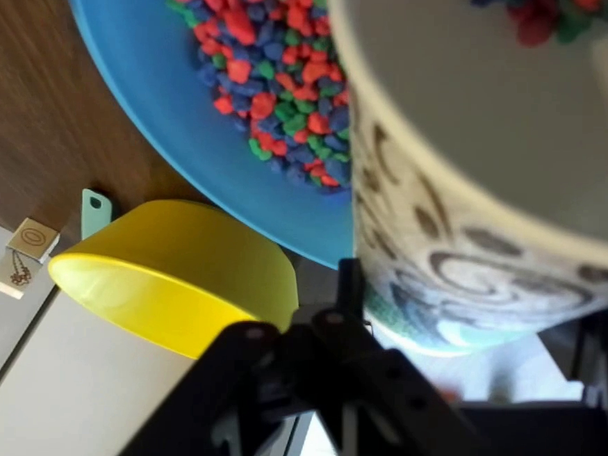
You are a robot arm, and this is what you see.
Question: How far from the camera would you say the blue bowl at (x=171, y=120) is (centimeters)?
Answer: About 17.0 cm

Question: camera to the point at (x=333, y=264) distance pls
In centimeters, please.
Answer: About 20.1 cm

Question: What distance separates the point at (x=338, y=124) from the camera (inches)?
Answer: About 6.6 in

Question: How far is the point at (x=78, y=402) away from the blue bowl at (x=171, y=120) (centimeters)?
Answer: About 173.1 cm

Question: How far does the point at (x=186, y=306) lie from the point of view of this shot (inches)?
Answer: About 17.0 in

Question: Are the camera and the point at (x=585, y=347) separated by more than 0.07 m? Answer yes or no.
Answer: Yes

